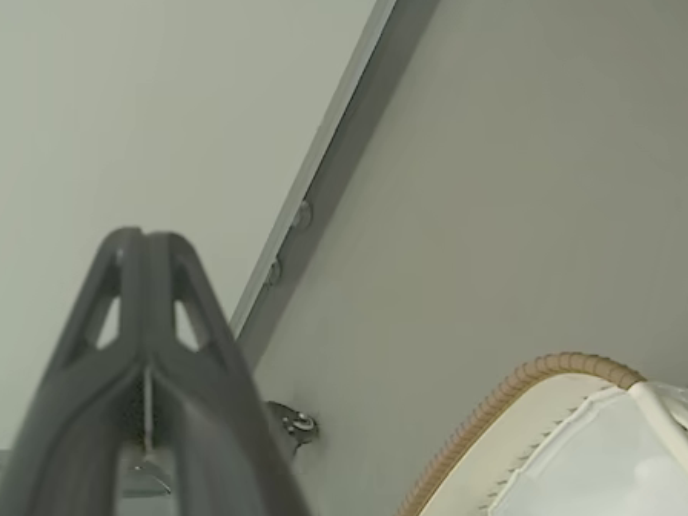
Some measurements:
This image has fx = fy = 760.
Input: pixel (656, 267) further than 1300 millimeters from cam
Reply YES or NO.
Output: NO
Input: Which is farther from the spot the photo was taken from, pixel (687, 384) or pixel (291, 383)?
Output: pixel (291, 383)
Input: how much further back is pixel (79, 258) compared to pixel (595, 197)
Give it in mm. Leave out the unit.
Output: 156
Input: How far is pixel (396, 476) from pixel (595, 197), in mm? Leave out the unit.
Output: 323
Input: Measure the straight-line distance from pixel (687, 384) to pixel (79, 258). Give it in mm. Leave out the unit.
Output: 547
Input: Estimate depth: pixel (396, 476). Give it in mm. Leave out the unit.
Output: 779
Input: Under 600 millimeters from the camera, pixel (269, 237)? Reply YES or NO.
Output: NO
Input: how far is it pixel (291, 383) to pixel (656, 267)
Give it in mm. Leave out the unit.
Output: 477
